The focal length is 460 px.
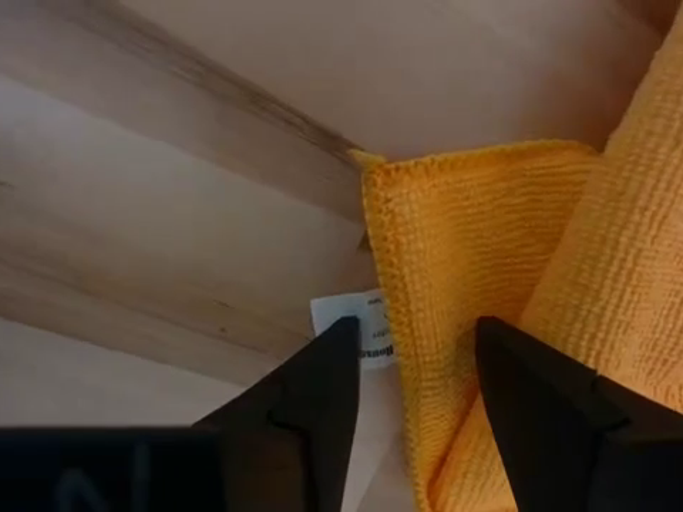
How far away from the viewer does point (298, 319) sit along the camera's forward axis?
102 millimetres

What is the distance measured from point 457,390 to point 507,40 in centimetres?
7.7

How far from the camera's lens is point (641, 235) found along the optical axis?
8.5 centimetres

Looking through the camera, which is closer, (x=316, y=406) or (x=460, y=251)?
(x=316, y=406)

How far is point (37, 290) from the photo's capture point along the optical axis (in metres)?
0.10

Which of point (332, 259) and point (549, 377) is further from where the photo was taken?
point (332, 259)

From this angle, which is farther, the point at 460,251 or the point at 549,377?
the point at 460,251

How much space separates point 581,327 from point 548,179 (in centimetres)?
3.2

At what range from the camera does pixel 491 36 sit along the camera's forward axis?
0.09m

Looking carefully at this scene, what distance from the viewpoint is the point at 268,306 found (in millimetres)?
100

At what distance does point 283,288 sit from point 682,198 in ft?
0.27

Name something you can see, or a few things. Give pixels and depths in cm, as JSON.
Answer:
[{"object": "white tag", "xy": [374, 324], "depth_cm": 10.4}]

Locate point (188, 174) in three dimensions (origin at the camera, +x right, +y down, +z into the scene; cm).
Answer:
(-2.9, -1.6, 9.1)

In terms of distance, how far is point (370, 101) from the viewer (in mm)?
90

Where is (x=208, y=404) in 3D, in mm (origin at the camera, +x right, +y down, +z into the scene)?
(-29, 33, 105)

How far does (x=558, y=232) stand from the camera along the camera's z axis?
0.10m

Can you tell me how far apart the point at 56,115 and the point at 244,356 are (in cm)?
5.8

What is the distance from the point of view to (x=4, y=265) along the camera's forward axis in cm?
9.3
